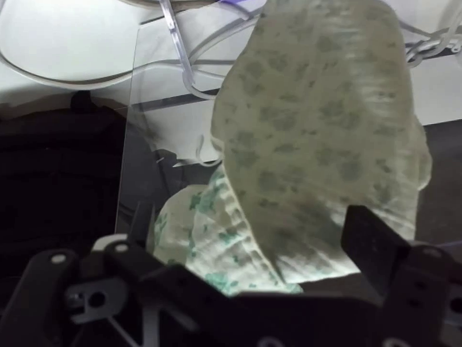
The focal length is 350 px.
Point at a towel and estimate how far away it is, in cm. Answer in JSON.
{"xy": [317, 121], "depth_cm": 21.4}
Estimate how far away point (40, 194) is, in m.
0.54
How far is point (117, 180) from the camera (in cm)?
56.8
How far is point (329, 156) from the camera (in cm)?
19.8
